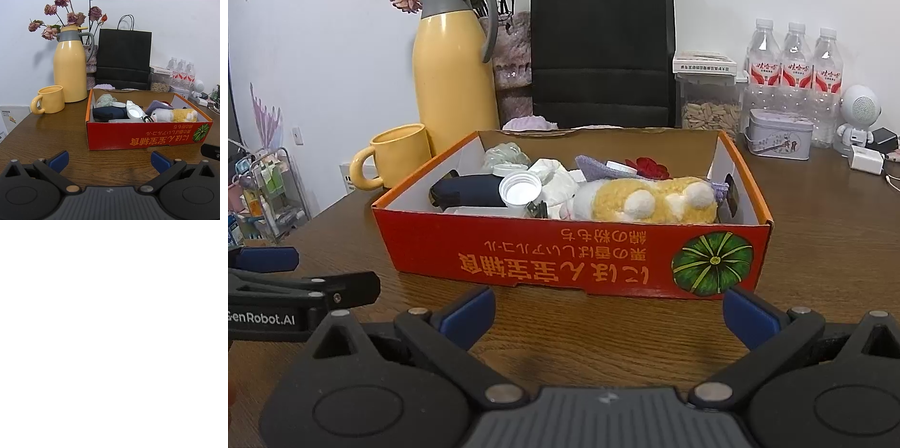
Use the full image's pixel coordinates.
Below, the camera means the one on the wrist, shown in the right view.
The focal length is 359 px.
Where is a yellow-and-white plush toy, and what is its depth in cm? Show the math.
Position in the image: (645, 199)
Edge pixels: (641, 178), (641, 222)
Apparent size = 222 − 178 = 44 px
True size ≈ 3.2 cm
Distance from the camera = focal length × true size / apparent size = 359 × 3.2 / 44 = 26.1 cm
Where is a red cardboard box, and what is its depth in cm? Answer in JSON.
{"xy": [534, 259], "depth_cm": 26.0}
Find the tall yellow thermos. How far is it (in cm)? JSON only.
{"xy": [453, 67], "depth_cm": 48.4}
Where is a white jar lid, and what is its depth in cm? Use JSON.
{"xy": [519, 187], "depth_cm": 34.1}
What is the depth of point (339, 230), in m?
0.369
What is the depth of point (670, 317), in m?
0.248
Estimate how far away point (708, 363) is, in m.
0.208
